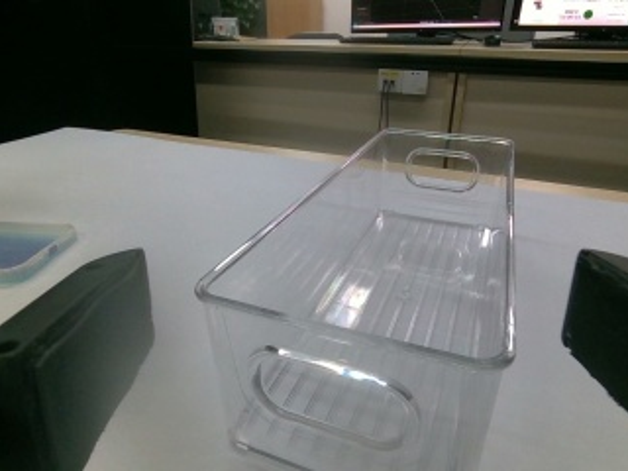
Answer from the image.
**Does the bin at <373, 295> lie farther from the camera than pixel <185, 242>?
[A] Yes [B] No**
[B] No

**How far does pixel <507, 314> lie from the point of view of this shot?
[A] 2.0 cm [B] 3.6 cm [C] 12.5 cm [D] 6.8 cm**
[C] 12.5 cm

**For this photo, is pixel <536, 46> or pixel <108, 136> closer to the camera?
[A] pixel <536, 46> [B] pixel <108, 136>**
[B] pixel <108, 136>

